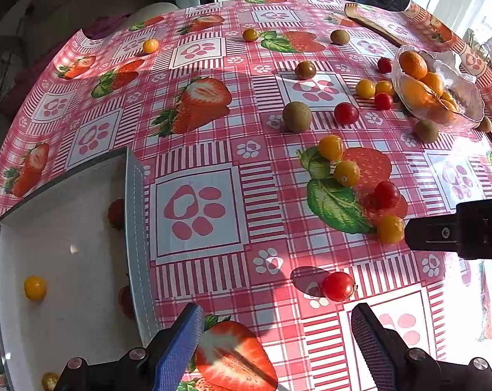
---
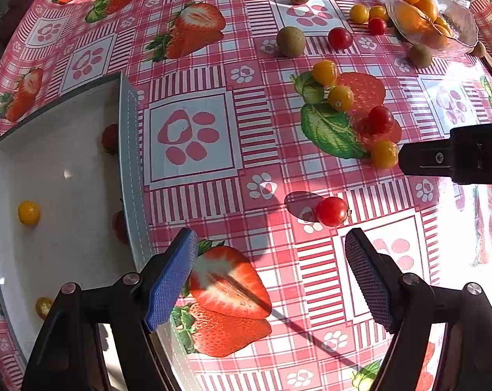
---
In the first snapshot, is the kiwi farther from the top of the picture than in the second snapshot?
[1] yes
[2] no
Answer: 1
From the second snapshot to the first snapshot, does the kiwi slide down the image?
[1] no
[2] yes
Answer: 2
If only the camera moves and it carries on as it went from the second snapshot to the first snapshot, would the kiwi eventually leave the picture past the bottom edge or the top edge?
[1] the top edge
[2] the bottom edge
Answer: 2
